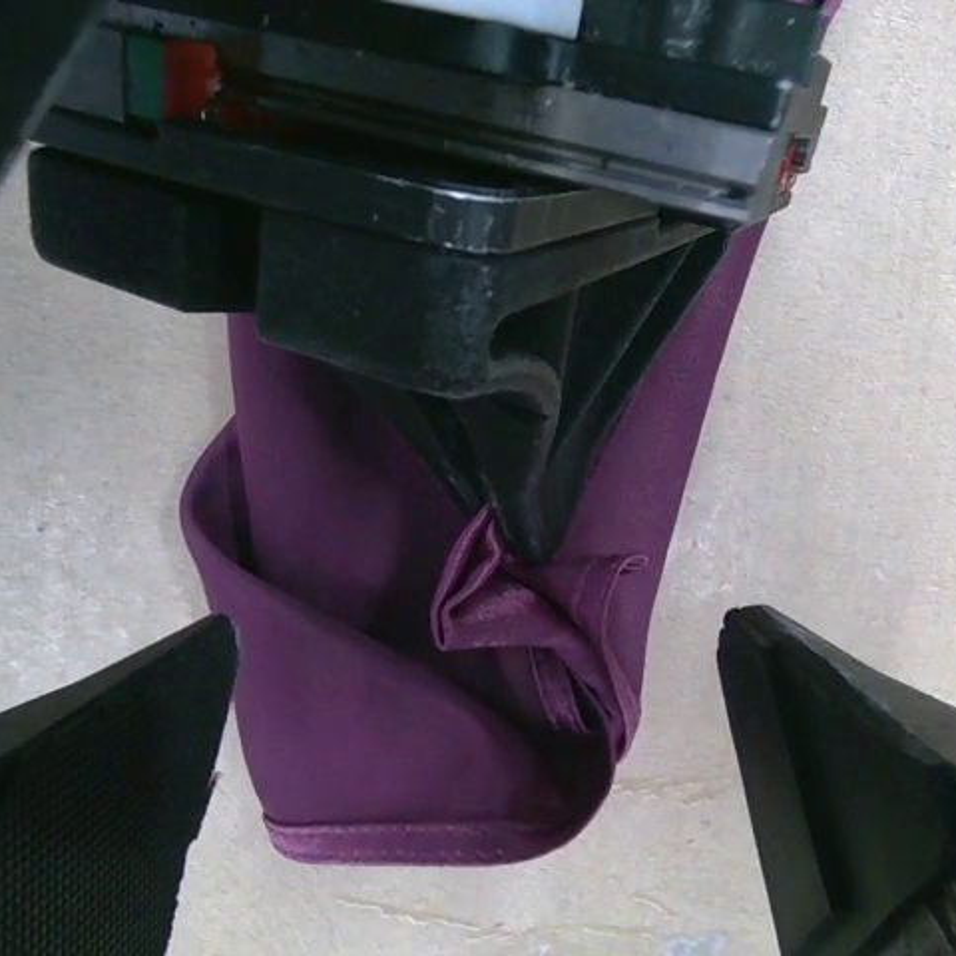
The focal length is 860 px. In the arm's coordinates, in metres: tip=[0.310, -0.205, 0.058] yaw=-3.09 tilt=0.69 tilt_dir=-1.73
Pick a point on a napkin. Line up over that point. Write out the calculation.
Napkin: pixel (357, 678)
Spot straight below the gripper: (485, 614)
Gap right in the image ≈ -0.024 m
Gap up in the image ≈ -0.015 m
Image right, in the arm's axes = (cos(yaw), sin(yaw)) = (cos(-3.09), sin(-3.09)) = (-0.999, -0.052)
Image up, in the arm's axes = (-sin(yaw), cos(yaw)) = (0.052, -0.999)
Move = gap right × image right + gap up × image up = -0.024 × (-0.999, -0.052) + (-0.015) × (0.052, -0.999) = (0.023, 0.016) m
New position = tip + move = (0.310, -0.205) + (0.023, 0.016) = (0.333, -0.189) m
Length of the move = √(0.023² + 0.016²) = 0.028 m
Already lined up (within 0.02 m)? 0.028 ≥ 0.02, so no
